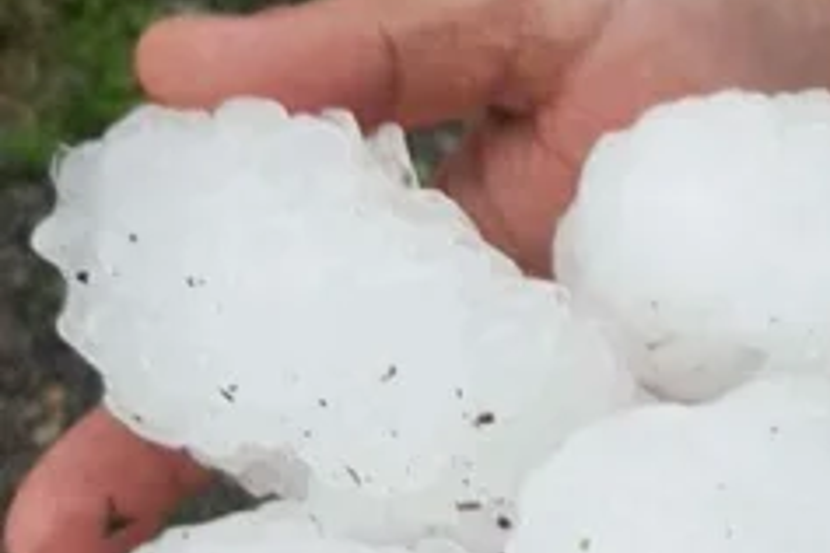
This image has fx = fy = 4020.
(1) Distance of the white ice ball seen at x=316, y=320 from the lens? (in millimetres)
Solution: The depth is 556 millimetres.
